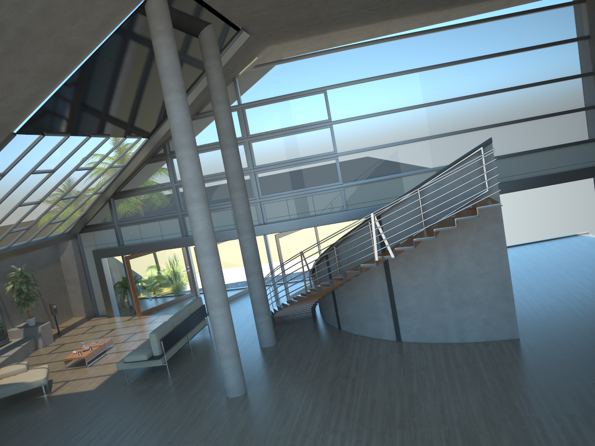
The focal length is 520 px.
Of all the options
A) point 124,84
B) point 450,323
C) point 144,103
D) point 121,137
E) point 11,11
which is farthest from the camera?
point 121,137

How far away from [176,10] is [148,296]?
9908mm

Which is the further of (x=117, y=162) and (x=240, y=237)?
(x=117, y=162)

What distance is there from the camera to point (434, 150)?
47.0ft

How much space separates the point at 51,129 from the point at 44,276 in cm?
858

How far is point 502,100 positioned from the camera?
14.1 m

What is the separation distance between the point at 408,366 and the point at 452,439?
7.96 feet

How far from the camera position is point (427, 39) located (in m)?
14.0

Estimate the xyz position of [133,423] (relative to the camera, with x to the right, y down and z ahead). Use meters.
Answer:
(-2.79, 3.40, 8.76)

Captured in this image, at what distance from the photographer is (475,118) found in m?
14.2

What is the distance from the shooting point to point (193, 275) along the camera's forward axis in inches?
623

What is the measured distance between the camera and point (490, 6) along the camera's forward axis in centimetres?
1434

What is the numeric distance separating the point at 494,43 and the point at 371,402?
10.6m

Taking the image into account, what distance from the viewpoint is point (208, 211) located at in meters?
8.78

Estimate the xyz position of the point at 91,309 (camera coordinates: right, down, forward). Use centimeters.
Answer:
(-702, 296, 1756)

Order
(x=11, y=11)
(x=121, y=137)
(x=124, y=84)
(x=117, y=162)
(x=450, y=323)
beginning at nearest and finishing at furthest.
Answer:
(x=11, y=11), (x=450, y=323), (x=124, y=84), (x=121, y=137), (x=117, y=162)

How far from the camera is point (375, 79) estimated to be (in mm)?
14095

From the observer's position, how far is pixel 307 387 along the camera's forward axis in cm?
891

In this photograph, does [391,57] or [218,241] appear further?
[218,241]

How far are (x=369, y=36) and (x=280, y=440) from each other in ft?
39.4

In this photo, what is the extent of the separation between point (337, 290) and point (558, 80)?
861 cm

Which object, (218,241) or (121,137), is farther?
(218,241)

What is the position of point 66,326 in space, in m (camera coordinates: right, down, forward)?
(-7.52, 3.38, 16.77)
